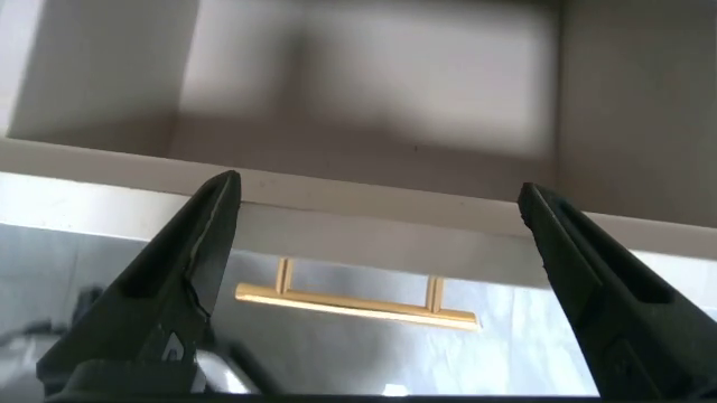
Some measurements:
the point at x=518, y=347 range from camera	60.6 centimeters
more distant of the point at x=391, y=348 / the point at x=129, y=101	the point at x=391, y=348
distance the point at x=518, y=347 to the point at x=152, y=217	63.3 centimeters
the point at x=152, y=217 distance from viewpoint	13.0 centimeters
